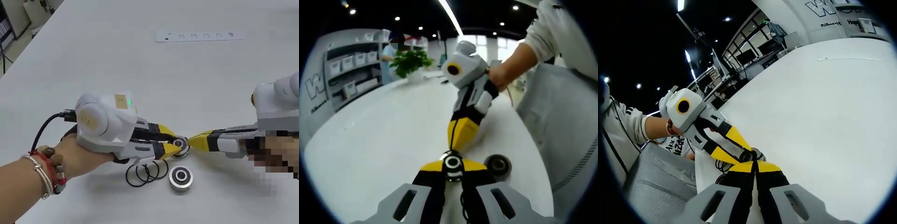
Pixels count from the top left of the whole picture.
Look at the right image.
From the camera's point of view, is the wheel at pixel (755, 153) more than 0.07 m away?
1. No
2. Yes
2
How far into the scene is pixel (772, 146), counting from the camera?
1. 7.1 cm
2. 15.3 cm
2
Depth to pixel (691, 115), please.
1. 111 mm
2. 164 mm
2
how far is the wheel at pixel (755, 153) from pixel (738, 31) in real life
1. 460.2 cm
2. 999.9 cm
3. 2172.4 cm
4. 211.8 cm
1
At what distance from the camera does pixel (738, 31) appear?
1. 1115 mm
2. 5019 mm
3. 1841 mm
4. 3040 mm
4
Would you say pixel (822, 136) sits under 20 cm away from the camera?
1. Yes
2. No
1
